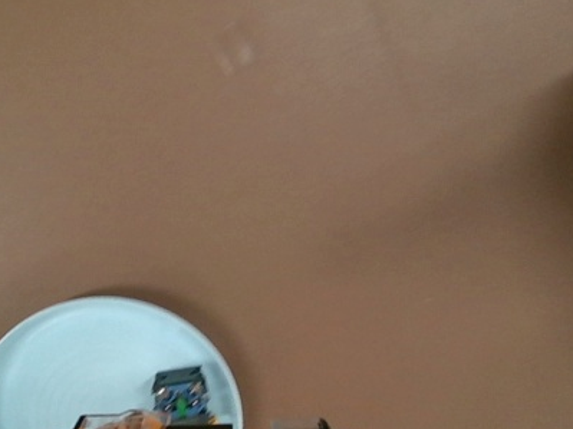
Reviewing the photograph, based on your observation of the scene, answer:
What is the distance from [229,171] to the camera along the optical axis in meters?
0.374

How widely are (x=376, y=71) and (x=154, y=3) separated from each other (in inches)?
5.99

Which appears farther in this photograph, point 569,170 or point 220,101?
point 569,170

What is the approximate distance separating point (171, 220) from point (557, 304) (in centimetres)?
28.6

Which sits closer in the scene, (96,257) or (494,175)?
(96,257)

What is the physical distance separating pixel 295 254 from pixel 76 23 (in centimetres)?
20.8

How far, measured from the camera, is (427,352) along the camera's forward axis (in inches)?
16.05

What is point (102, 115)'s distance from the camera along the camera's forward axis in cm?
35.8

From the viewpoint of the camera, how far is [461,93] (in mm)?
393

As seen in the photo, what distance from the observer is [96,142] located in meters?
0.359

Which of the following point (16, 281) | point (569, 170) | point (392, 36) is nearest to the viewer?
point (16, 281)

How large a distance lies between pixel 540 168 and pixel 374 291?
0.145 m

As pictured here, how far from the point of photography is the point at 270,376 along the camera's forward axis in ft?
1.287

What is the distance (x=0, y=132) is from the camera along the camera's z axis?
13.75 inches

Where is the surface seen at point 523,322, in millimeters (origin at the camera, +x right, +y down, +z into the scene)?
(172, 79, 416)

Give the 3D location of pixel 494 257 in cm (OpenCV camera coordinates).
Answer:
(14.8, 3.1, 40.8)

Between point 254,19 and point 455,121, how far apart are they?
6.00 inches

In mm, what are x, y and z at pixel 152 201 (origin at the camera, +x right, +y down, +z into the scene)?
(-90, -9, 369)

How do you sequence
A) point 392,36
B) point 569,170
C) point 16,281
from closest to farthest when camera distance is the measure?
point 16,281 < point 392,36 < point 569,170

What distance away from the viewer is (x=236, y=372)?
15.27 inches

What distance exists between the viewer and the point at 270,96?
374mm

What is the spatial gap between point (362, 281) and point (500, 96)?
15.8cm

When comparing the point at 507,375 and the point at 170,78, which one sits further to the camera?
the point at 507,375
